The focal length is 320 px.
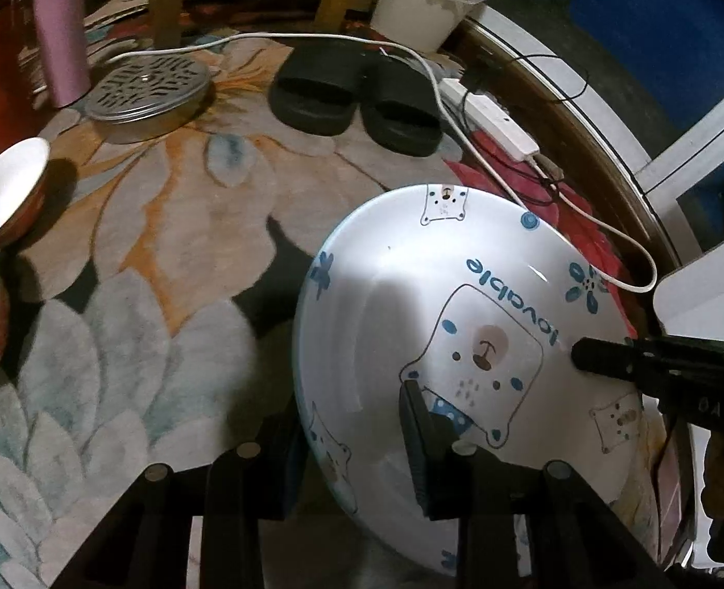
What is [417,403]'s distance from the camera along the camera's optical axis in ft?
0.329

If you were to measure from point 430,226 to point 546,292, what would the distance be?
0.082 meters

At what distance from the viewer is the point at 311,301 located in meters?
0.110

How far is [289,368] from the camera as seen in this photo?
7.77 inches

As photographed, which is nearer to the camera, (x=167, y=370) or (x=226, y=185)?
(x=167, y=370)

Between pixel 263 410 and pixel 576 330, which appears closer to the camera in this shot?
pixel 576 330

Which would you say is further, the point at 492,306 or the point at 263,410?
the point at 263,410

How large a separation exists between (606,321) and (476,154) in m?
0.287

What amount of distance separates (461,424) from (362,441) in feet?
0.156

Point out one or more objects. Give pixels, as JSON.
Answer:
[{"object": "pink tumbler", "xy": [60, 31]}]

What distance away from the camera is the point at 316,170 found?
0.896 feet

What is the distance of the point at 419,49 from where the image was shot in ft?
1.694

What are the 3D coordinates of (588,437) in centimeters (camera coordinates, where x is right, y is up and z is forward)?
(12.1, -7.5, 12.5)

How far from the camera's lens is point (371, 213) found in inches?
5.38

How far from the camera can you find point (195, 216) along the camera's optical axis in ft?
0.708

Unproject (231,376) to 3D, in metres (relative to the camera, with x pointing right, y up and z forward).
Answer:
(-0.082, -0.050, 0.182)

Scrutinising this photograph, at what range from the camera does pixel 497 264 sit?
16.7 cm

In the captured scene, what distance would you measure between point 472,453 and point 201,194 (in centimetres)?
25.1
